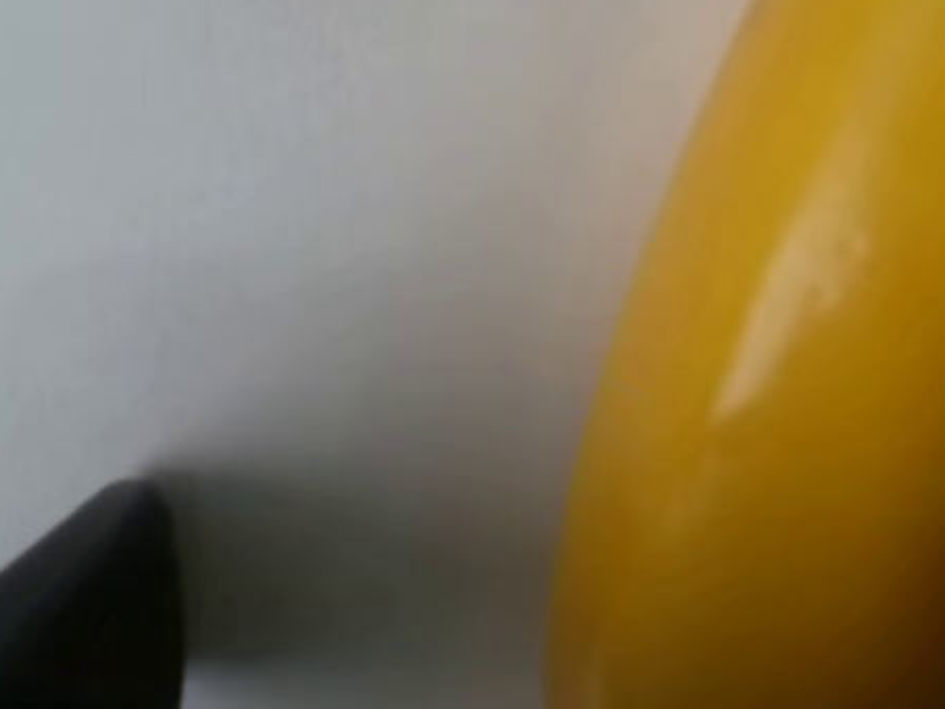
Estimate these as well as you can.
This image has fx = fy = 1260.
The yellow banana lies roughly 0.05 m from the fingertips.
